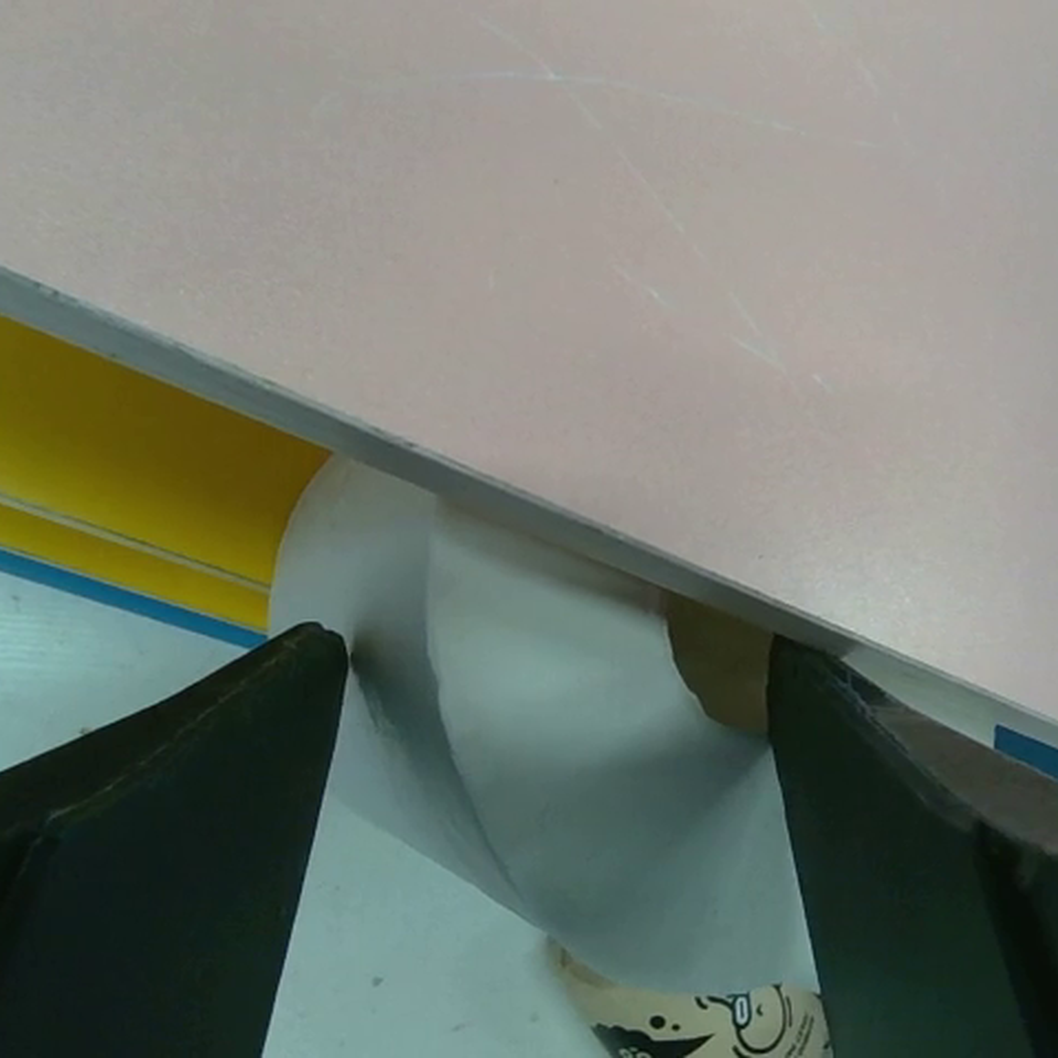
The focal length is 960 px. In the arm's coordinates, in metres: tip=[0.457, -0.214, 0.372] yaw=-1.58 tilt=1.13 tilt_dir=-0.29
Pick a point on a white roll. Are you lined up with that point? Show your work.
White roll: at (538, 761)
Spot straight below the gripper: (550, 649)
Error right in the image ≈ -0.012 m
Error up in the image ≈ -0.016 m
Image right, in the arm's axes = (cos(yaw), sin(yaw)) = (cos(-1.58), sin(-1.58)) = (-0.009, -1.000)
Image up, in the arm's axes = (-sin(yaw), cos(yaw)) = (1.000, -0.009)
Move = error right × image right + error up × image up = -0.012 × (-0.009, -1.000) + (-0.016) × (1.000, -0.009) = (-0.016, 0.012) m
Goal = tip + move = (0.457, -0.214) + (-0.016, 0.012) = (0.441, -0.202) m
Distance to move = √((-0.016)² + 0.012²) = 0.02000 m
Lined up (within 0.02 m)? 0.02000 ≥ 0.02, so no
